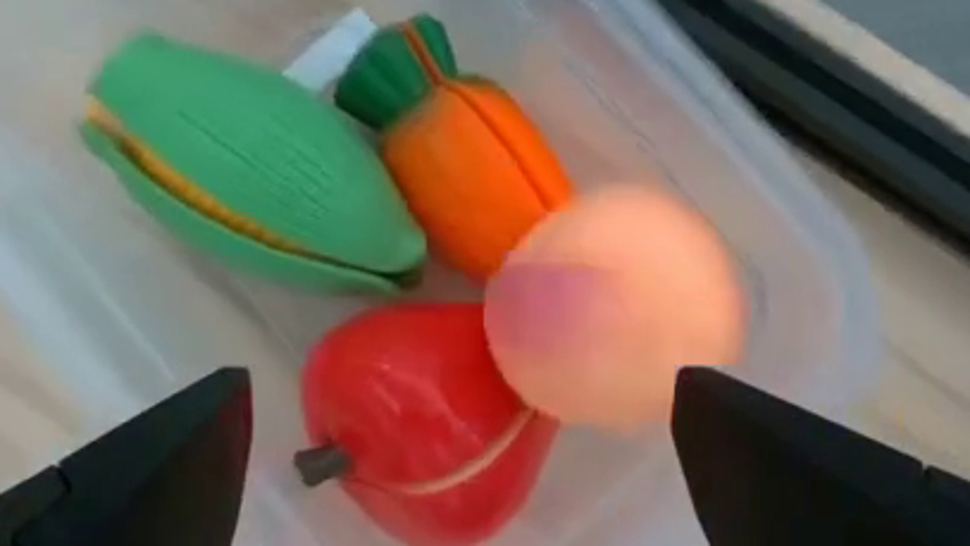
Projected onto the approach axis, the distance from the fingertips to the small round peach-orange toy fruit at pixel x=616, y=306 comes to 4 centimeters.
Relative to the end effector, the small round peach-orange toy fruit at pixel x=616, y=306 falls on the right.
